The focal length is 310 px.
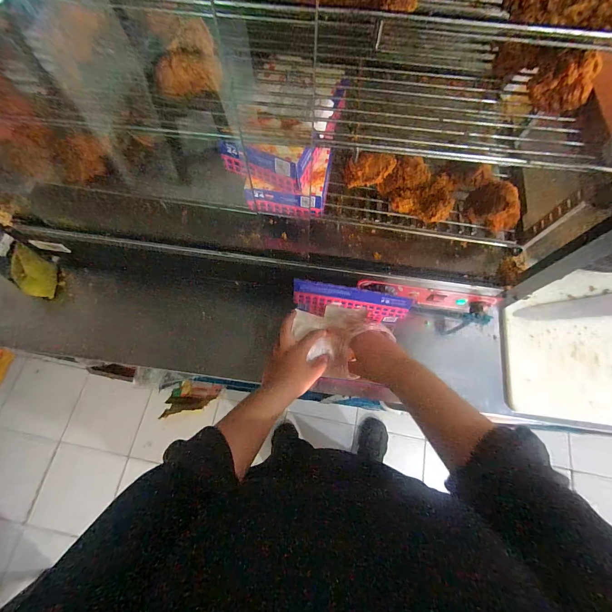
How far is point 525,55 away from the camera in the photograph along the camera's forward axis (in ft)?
1.217

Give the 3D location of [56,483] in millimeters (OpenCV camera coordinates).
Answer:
(-1051, 747, 1306)

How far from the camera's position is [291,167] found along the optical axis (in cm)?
39.2

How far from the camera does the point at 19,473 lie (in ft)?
4.070

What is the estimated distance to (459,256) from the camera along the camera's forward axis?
1.636 feet

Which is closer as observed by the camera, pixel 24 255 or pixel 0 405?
pixel 24 255

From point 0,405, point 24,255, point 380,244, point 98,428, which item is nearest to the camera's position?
point 380,244

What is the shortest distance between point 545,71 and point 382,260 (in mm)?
289

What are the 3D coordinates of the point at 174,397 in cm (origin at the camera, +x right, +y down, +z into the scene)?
(-45.9, 32.0, 108.1)

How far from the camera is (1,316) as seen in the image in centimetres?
60.4

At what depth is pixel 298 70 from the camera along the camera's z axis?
0.442 meters

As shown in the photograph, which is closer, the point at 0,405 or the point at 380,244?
the point at 380,244

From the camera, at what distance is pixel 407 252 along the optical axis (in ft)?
1.661

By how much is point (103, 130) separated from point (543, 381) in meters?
0.897

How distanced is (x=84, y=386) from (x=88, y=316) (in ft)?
2.946

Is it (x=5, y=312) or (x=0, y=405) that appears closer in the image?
(x=5, y=312)

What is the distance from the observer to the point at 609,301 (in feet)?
1.960

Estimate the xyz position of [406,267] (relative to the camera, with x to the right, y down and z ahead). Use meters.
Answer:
(0.161, -0.061, 0.498)

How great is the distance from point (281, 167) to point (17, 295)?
0.573 meters

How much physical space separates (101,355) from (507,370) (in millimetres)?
810

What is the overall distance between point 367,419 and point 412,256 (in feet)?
3.255

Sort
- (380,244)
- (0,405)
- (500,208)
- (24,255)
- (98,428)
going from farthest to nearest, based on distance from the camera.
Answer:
(98,428), (0,405), (24,255), (380,244), (500,208)

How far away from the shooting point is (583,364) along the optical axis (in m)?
0.567
